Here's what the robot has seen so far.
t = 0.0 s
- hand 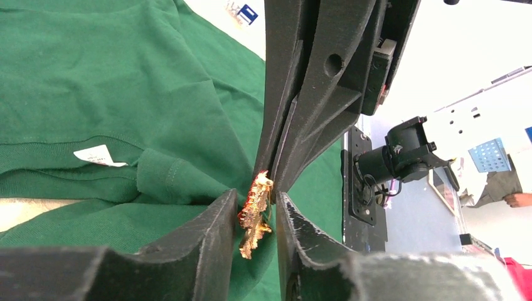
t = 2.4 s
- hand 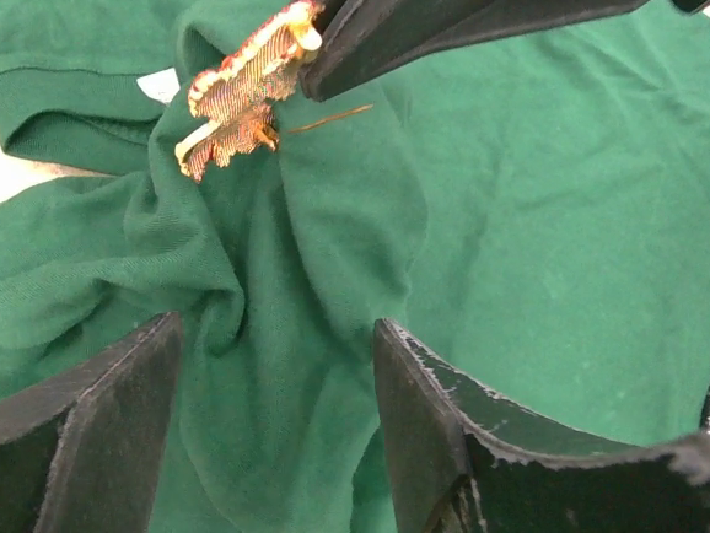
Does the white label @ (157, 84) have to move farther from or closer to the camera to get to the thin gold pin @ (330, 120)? Closer.
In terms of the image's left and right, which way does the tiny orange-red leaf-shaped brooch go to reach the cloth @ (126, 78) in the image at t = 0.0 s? Left.
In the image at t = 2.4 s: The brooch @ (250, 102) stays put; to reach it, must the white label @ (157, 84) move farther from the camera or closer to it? Closer.
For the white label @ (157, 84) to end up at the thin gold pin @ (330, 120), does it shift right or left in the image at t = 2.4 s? Right.
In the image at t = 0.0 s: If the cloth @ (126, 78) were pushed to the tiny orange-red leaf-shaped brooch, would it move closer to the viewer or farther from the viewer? Closer.
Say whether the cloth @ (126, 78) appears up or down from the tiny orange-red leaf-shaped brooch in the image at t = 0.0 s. Up.
